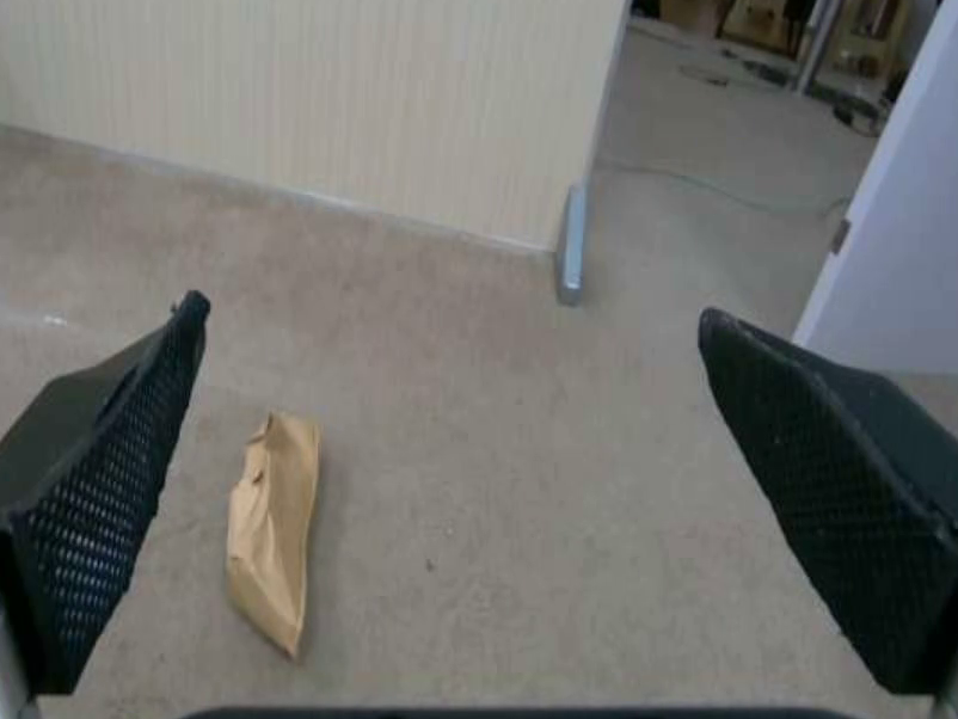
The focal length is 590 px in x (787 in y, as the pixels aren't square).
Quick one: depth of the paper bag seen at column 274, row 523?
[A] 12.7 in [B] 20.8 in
B
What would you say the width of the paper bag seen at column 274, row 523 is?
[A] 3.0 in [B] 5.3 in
A
